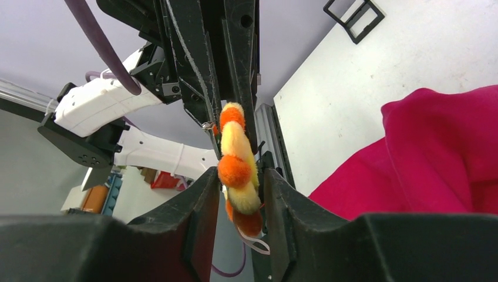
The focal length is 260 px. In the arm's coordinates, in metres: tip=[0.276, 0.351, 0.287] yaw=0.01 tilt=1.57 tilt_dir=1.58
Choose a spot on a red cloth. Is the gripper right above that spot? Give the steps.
Red cloth: at (426, 170)
Going straight down, the gripper lands at: (457, 251)
Error right in the image ≈ 0.038 m, after correcting for the viewing angle (in raw pixels, the point is left of the landing spot)
Error up in the image ≈ 0.043 m
Image right, in the arm's axes = (cos(yaw), sin(yaw)) = (cos(0.01), sin(0.01)) = (1.000, 0.010)
Image up, in the arm's axes = (-sin(yaw), cos(yaw)) = (-0.010, 1.000)
Move = error right · image right + error up · image up = 0.038 · (1.000, 0.010) + 0.043 · (-0.010, 1.000) = (0.038, 0.043) m
Target = tip + move = (0.276, 0.351) + (0.038, 0.043) = (0.314, 0.394) m
Distance to move = √(0.038² + 0.043²) = 0.057 m
Lined up (within 0.02 m)? 0.057 ≥ 0.02, so no
